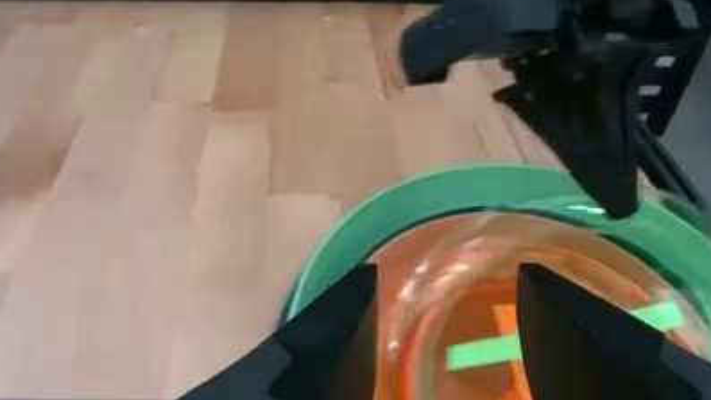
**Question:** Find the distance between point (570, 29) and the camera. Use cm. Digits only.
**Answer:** 20.3

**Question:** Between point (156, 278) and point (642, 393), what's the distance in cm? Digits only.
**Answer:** 31.6

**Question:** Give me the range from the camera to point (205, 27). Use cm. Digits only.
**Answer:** 56.2

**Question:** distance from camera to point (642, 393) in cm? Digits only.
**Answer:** 6.1

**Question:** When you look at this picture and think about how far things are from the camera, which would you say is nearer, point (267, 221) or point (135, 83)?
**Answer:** point (267, 221)

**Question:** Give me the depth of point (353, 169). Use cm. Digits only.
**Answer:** 41.8

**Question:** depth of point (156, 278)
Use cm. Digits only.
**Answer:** 34.1

